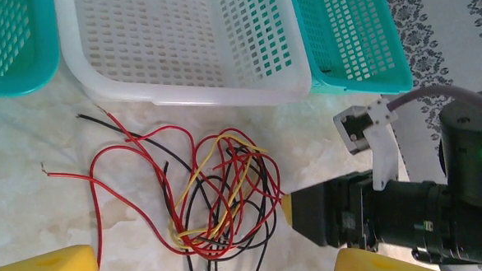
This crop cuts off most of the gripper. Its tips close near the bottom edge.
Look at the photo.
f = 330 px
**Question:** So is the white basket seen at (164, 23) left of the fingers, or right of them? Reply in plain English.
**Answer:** Looks like left.

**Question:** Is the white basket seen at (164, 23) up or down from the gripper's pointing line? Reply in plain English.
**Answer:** Shift up.

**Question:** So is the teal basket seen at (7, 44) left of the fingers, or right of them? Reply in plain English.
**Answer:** Looks like left.

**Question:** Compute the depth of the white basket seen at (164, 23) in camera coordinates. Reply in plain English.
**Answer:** That's 15.8 in.

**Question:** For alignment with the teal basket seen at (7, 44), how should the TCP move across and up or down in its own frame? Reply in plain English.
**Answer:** It's 6.7 in left and 1.2 in up in the gripper's frame.

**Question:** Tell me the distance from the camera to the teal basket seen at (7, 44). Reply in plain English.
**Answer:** Approximately 10.3 in.

